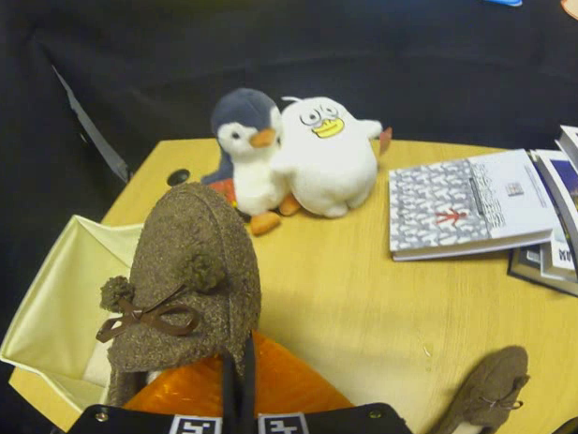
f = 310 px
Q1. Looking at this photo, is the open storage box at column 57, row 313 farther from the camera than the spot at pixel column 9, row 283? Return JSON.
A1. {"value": false}

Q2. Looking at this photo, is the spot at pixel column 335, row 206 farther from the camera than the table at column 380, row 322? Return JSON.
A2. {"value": true}

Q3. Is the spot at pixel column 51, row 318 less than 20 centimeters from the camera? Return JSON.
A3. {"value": false}

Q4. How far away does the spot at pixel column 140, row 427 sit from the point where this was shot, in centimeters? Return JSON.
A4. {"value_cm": 5.7}

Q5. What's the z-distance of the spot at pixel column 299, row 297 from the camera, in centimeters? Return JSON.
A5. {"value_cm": 42.9}

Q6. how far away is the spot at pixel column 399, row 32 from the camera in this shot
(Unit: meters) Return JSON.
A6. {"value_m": 0.480}

